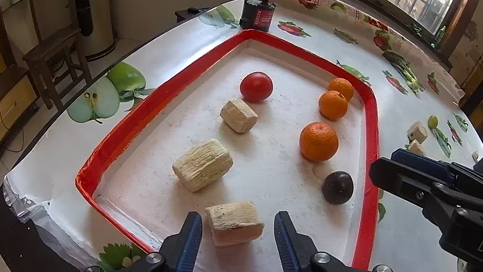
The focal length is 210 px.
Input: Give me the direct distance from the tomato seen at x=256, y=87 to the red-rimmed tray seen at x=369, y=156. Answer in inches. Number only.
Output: 5.4
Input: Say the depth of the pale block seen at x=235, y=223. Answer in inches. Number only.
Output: 4.7
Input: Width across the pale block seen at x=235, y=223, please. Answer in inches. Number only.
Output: 1.2
